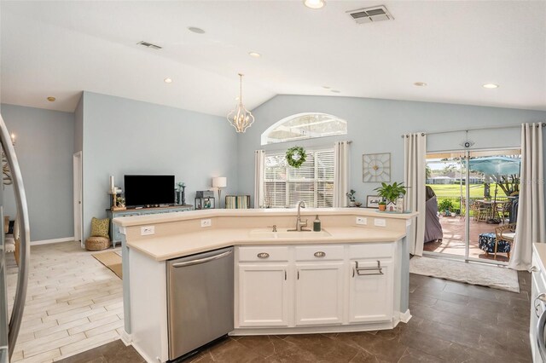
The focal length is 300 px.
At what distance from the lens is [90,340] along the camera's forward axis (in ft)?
8.86

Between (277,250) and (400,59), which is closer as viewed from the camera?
(277,250)

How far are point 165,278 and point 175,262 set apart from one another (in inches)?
5.1

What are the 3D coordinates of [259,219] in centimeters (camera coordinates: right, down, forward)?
(-14, 41, 329)

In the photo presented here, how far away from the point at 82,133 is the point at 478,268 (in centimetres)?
751

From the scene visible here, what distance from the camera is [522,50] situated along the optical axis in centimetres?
254

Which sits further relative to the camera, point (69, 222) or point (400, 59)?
point (69, 222)

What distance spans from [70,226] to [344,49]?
694 centimetres

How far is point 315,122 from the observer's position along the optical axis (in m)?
7.18

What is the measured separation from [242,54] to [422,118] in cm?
347

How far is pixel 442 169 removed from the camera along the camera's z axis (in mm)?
5508

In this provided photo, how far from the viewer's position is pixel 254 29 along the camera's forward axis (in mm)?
3123

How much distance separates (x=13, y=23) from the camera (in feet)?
12.6

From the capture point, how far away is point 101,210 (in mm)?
6297

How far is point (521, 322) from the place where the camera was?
118 inches

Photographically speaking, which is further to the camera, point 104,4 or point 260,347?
point 104,4

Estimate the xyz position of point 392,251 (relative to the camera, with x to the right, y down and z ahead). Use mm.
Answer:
(1094, 643, 2758)

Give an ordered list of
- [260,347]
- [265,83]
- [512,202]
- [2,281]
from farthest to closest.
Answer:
[265,83], [512,202], [260,347], [2,281]

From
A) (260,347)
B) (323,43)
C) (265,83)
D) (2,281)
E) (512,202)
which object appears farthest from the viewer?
(265,83)

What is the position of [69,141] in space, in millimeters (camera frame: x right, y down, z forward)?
(-4616, -919, 6852)

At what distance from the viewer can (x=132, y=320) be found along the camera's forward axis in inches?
103

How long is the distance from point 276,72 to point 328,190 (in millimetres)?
3138

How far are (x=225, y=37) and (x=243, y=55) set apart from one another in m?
0.69
